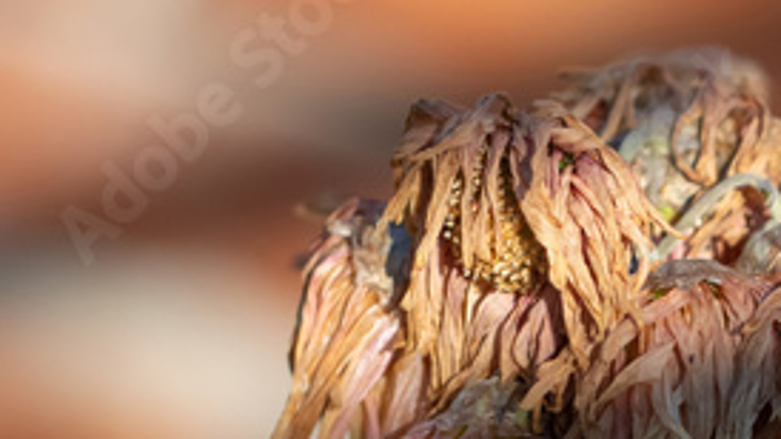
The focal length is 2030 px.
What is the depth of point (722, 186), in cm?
26.9
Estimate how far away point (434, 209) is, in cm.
24.5
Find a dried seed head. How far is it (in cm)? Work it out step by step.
Position in the image: (514, 232)
Endpoints: (471, 109), (557, 400)
Size in pixels = sqrt((557 - 471)**2 + (400 - 109)**2) = 303 px
Actual size ~ 3.7 cm
Depth = focal length * actual size / size in pixels = 2030 * 3.7 / 303 = 24.8 cm
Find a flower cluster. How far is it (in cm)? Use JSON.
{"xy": [582, 354], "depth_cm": 24.5}
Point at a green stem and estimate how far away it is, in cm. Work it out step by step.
Position in the image: (716, 200)
Endpoints: (654, 252), (773, 183)
Size in pixels = sqrt((773 - 654)**2 + (252 - 183)**2) = 138 px
Actual size ~ 1.8 cm
Depth = focal length * actual size / size in pixels = 2030 * 1.8 / 138 = 26.5 cm
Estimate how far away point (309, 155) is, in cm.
34.5
